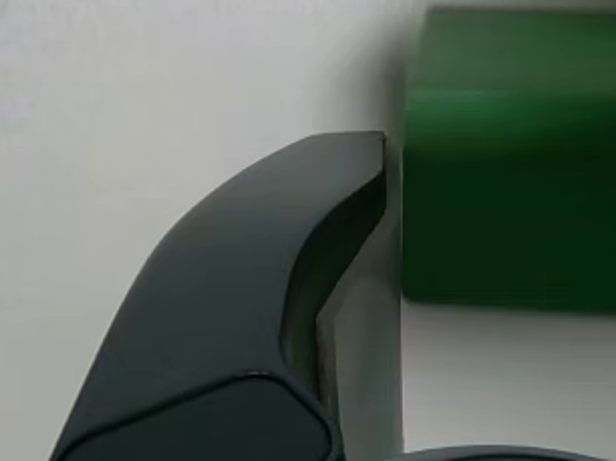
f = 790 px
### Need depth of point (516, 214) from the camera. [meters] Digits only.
0.115

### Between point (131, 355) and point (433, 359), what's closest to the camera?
point (131, 355)

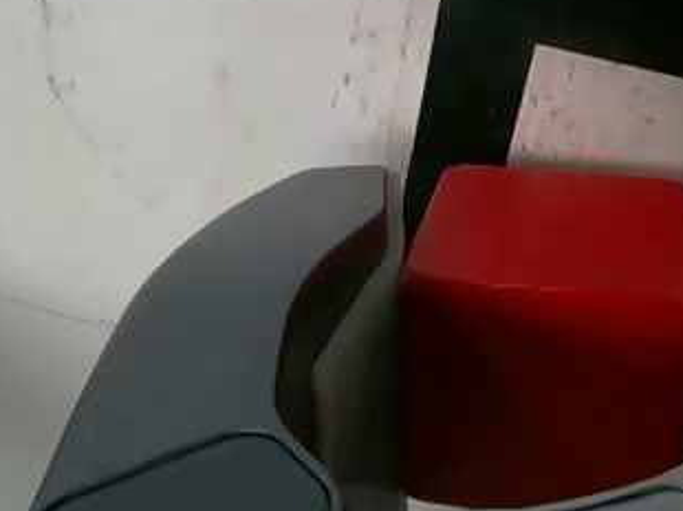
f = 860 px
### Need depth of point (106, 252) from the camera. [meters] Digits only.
0.200

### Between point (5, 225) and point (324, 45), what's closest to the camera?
point (324, 45)

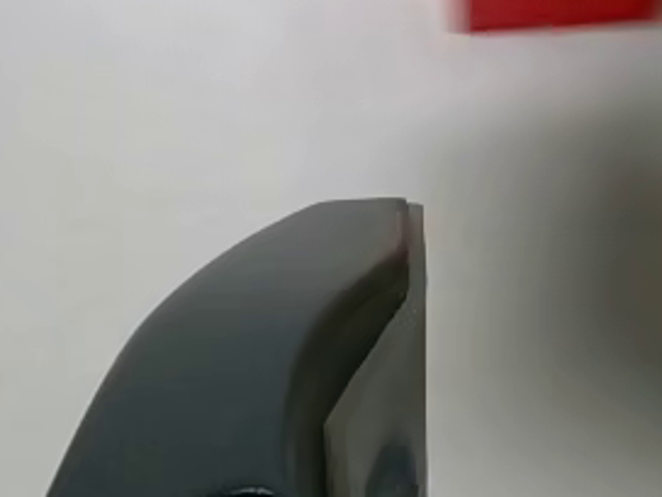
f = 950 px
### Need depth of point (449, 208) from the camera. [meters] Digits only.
0.233

